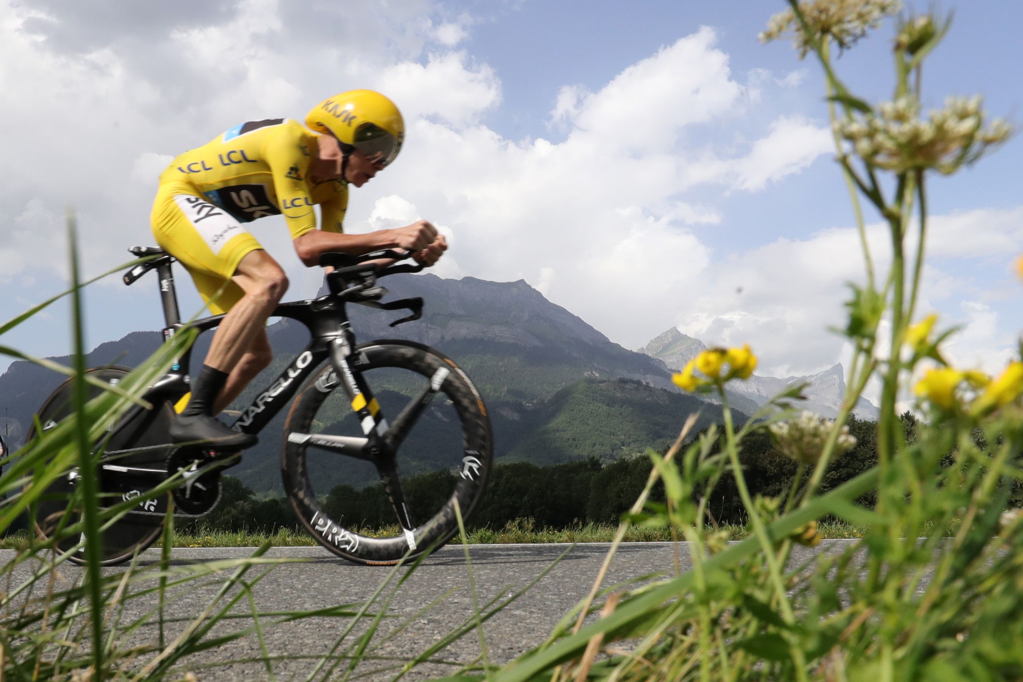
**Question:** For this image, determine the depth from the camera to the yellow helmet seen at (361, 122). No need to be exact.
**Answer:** ~2.9 m

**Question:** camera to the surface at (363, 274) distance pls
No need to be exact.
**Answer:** ~2.9 m

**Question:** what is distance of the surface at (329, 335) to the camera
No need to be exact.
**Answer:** ~3.1 m

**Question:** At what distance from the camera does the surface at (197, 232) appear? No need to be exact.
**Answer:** ~2.9 m

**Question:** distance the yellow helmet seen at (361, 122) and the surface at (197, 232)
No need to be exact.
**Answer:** ~0.6 m

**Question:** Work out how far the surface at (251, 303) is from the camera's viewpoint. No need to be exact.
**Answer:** ~2.8 m

